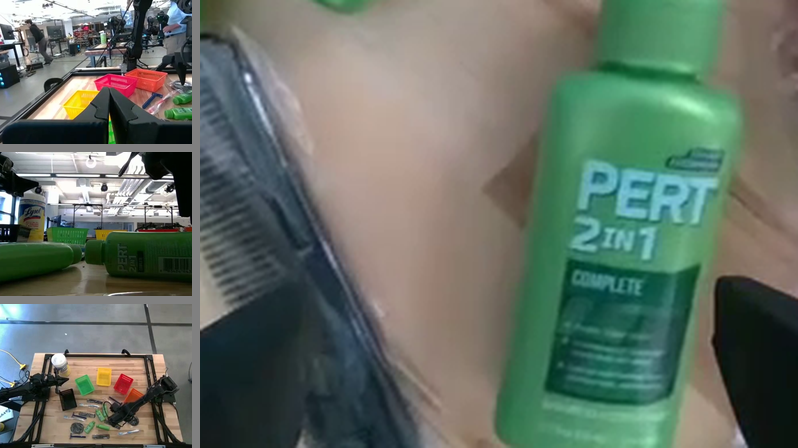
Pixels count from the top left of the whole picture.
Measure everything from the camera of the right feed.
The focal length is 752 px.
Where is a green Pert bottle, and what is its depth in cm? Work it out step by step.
Pixel: (610, 232)
Endpoints: (532, 205), (714, 245)
Size in pixels = √((714 − 532)² + (245 − 205)²) = 186 px
Physical size ≈ 3.5 cm
Depth = focal length × physical size / size in pixels = 752 × 3.5 / 186 = 14.2 cm
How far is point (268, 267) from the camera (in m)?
0.17
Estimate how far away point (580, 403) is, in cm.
14.8
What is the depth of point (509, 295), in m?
0.17
